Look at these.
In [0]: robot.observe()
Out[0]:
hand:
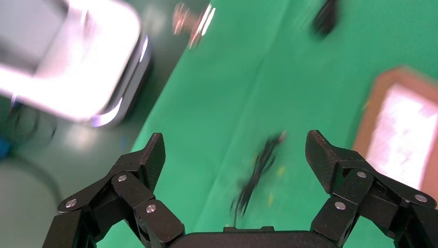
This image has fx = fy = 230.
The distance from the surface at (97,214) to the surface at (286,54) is 18 inches.
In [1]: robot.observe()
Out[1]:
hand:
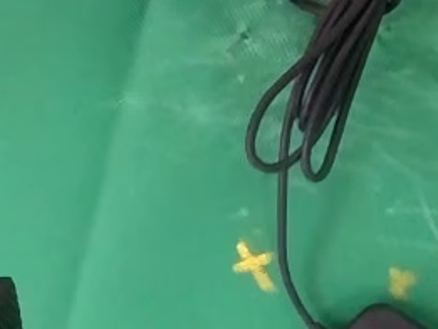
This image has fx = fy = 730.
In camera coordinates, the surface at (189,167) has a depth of 10 inches.
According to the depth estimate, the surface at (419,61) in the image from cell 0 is 20 inches from the camera.
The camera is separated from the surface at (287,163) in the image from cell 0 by 18 inches.
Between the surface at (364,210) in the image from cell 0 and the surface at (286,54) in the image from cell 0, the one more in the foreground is the surface at (364,210) in the image from cell 0.
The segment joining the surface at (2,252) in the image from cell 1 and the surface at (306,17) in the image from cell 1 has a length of 5 inches.
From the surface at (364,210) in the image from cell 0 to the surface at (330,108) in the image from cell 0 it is 17 inches.
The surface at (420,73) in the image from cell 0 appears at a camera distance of 20 inches.
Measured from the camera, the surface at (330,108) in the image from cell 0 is 19 inches away.
